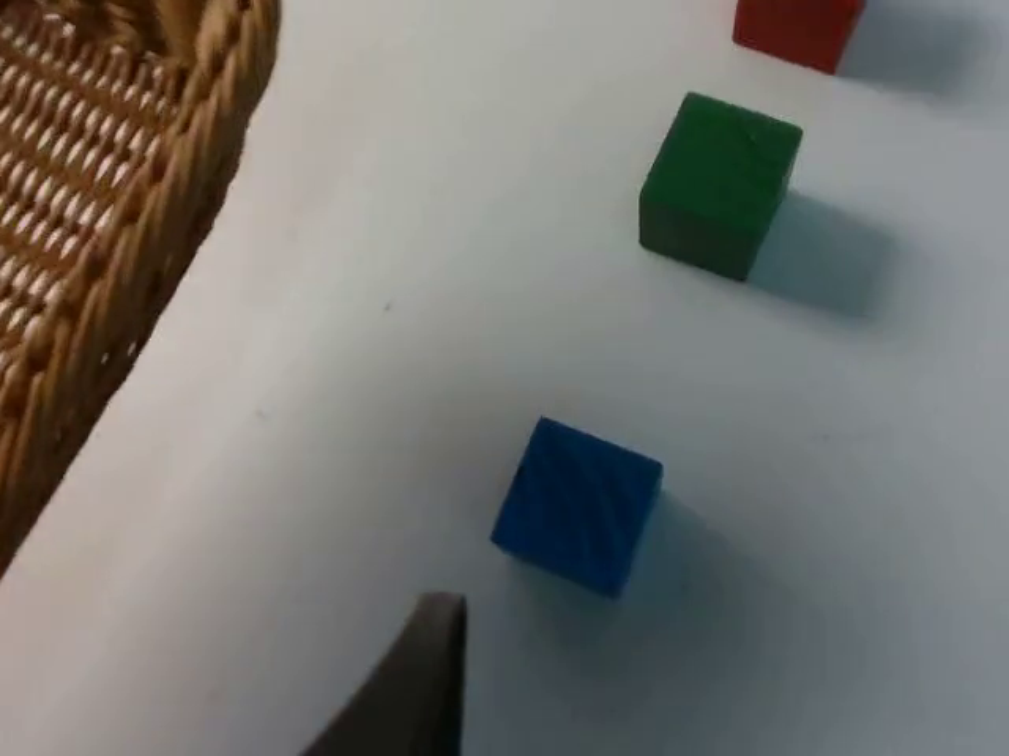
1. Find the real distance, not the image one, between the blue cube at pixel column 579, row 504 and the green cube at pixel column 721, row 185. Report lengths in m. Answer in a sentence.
I'd say 0.144 m.
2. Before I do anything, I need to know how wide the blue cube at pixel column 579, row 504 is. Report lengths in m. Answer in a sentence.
I'd estimate 0.051 m.
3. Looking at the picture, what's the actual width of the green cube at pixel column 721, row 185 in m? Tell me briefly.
Maybe 0.053 m.
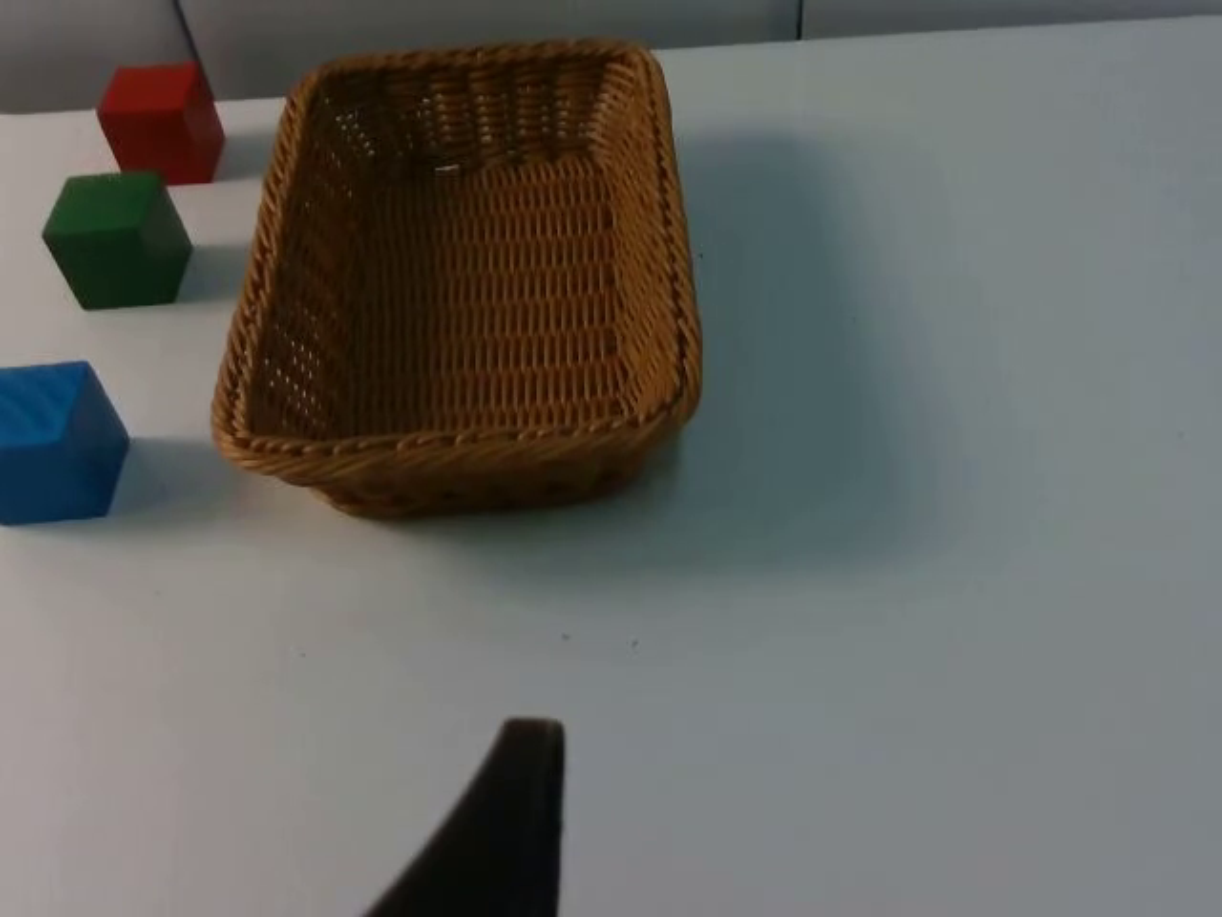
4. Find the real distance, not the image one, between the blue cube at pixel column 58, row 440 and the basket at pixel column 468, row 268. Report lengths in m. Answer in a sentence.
I'd say 0.222 m.
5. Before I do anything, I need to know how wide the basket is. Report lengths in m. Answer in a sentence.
I'd estimate 0.200 m.
